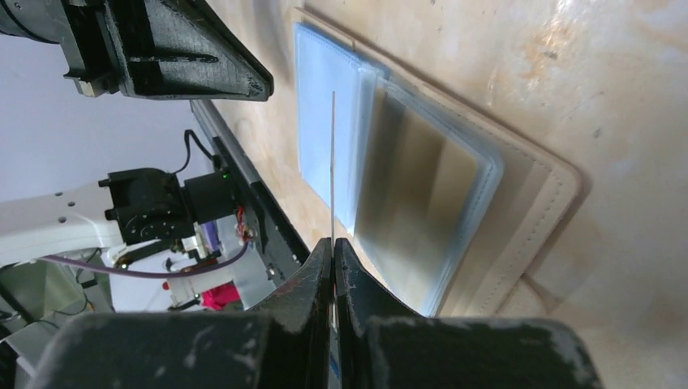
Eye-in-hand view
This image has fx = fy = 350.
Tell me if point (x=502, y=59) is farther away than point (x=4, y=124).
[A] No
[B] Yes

A

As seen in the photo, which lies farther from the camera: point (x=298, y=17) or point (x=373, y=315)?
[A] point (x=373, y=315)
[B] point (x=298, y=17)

B

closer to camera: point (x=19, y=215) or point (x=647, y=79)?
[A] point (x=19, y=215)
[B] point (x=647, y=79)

B

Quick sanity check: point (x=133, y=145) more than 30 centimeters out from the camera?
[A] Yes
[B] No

A

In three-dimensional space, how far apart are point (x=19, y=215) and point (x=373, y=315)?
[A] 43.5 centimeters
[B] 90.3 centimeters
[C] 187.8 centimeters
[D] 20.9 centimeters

A

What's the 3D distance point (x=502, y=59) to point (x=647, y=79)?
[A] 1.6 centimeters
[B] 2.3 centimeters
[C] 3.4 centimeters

C

